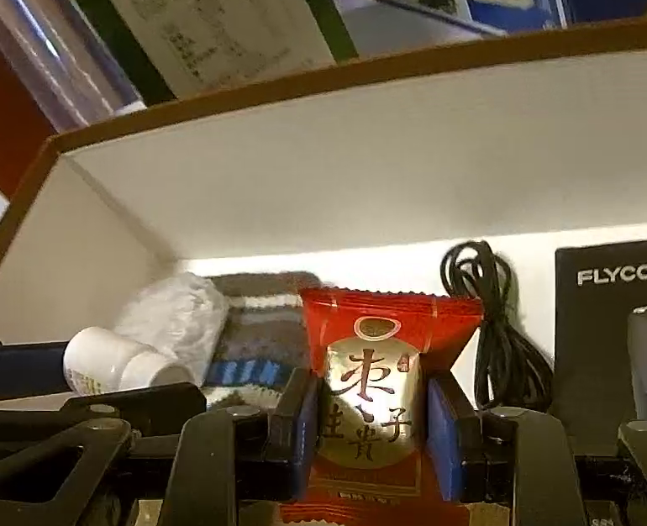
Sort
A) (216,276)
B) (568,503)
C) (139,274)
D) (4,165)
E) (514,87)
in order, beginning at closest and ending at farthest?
(568,503), (514,87), (216,276), (139,274), (4,165)

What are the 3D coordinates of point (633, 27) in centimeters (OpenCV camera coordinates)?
(10.9, -8.3, 19.2)

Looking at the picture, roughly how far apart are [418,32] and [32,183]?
294 mm

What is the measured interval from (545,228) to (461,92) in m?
0.090

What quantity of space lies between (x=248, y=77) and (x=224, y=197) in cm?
8.0

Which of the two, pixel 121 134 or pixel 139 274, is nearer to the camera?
pixel 121 134

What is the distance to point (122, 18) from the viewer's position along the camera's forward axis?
298 mm

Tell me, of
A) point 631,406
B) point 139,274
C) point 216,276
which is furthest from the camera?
point 139,274

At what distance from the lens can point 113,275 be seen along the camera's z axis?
35.6 centimetres

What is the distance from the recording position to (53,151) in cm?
31.7

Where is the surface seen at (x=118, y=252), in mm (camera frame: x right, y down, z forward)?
(-122, -5, 360)

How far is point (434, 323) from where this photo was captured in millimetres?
148

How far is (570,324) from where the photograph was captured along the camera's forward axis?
0.215m

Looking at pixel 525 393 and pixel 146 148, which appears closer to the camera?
pixel 525 393

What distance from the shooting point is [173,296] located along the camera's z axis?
1.049ft

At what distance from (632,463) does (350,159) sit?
0.217 meters

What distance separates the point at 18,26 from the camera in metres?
1.218

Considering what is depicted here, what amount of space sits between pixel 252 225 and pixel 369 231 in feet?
0.211

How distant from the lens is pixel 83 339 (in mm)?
214

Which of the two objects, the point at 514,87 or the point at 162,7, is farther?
the point at 162,7

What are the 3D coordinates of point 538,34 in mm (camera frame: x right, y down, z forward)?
(76, -82, 206)

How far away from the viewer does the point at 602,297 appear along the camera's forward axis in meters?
0.214

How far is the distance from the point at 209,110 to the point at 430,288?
0.441 feet
